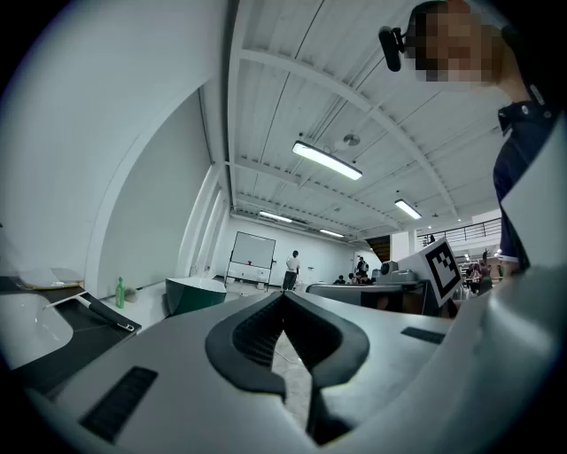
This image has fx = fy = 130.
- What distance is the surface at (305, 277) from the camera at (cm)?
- 493.6 centimetres
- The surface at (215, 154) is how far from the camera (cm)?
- 213.7 centimetres
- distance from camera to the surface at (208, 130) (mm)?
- 1607 millimetres
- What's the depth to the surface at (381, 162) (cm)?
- 194.7 centimetres
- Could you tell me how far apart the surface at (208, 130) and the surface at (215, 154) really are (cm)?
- 55.5 centimetres
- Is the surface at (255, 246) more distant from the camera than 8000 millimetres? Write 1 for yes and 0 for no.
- 0
